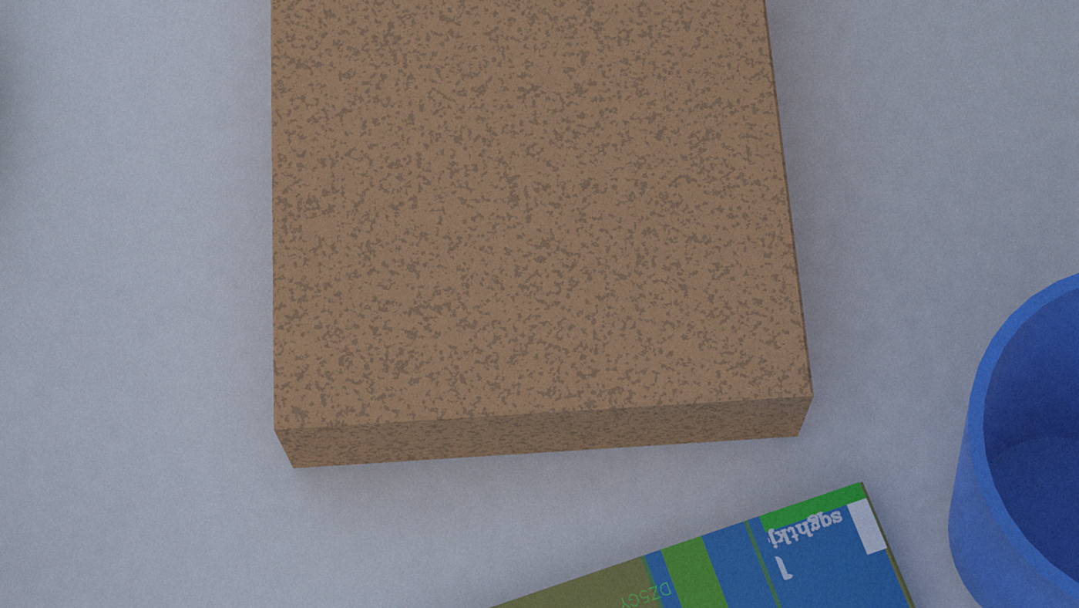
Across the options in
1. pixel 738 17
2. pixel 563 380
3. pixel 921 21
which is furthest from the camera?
pixel 921 21

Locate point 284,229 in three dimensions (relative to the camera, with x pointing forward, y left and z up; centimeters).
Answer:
(43.0, 6.1, 1.8)

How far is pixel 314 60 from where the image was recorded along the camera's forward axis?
17.58 inches

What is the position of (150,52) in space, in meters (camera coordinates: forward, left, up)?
(0.486, 0.105, 0.068)

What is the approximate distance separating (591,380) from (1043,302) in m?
0.103

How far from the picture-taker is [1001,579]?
15.16 inches

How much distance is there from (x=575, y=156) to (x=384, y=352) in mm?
67

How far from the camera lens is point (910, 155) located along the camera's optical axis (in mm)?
471

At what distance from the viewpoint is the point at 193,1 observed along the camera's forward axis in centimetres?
49.1

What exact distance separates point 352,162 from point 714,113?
3.50 inches

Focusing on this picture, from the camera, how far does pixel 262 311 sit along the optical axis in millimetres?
458

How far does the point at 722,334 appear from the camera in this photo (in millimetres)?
419

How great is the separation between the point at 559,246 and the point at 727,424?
0.192ft

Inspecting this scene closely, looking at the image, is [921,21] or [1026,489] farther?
[921,21]

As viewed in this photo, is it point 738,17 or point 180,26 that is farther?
point 180,26

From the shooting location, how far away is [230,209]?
0.468 meters

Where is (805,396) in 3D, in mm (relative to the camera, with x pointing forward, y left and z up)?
(414, -61, -21)

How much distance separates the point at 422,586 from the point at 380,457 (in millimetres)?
33

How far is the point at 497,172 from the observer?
435 mm

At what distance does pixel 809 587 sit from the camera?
1.376 ft

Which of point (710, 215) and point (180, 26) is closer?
point (710, 215)

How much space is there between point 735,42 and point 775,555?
12.6 cm

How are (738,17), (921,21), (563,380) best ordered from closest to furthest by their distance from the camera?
(563,380), (738,17), (921,21)
